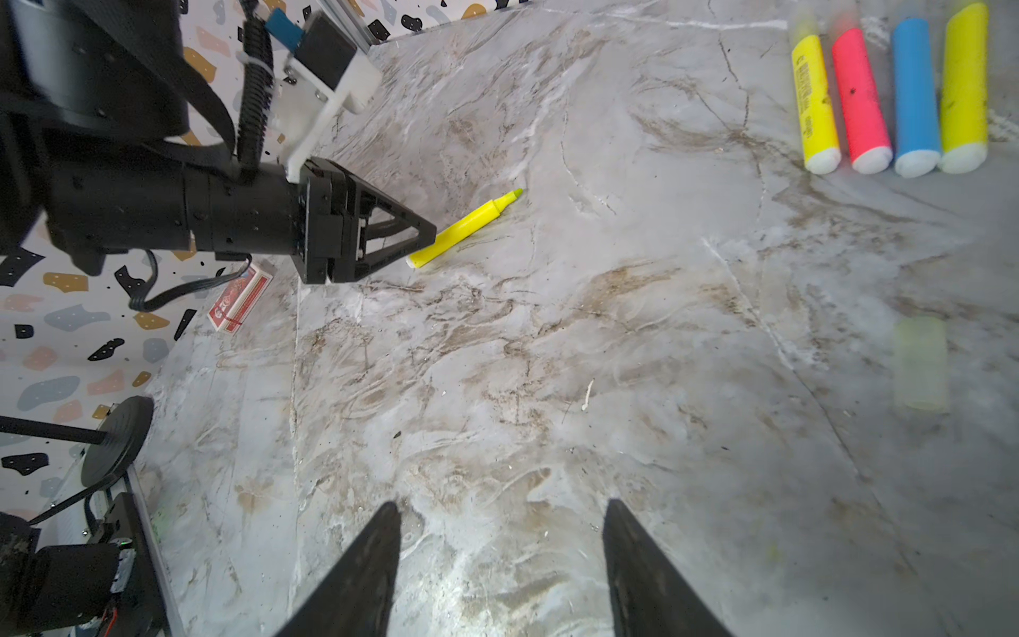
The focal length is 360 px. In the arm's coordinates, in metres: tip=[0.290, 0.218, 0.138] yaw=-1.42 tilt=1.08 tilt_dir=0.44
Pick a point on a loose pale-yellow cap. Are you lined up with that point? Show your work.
Loose pale-yellow cap: pixel (920, 367)
Going straight down, the gripper lands at: (606, 529)
Gap right in the image ≈ 0.148 m
Gap up in the image ≈ 0.056 m
Image right, in the arm's axes = (cos(yaw), sin(yaw)) = (cos(-1.42), sin(-1.42)) = (0.150, -0.989)
Image up, in the arm's axes = (-sin(yaw), cos(yaw)) = (0.989, 0.150)
Move = gap right · image right + gap up · image up = 0.148 · (0.150, -0.989) + 0.056 · (0.989, 0.150) = (0.078, -0.138) m
New position = tip + move = (0.290, 0.218) + (0.078, -0.138) = (0.368, 0.080) m
Length of the move = √(0.078² + (-0.138)²) = 0.159 m
Lined up (within 0.02 m)? 0.159 ≥ 0.02, so no
